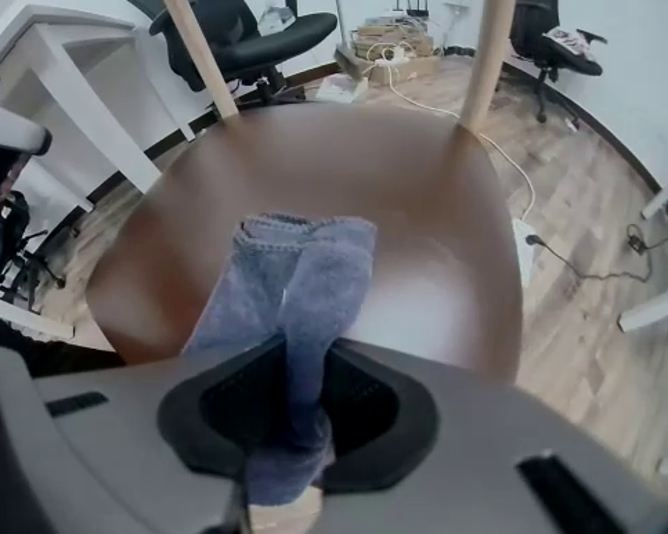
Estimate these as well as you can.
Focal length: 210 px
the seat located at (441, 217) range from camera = 15.1 centimetres.
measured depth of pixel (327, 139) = 19.3 centimetres.
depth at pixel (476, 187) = 15.9 centimetres.
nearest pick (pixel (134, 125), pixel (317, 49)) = Pixel (134, 125).
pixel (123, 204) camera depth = 80.3 centimetres.
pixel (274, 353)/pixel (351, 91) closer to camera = Pixel (274, 353).
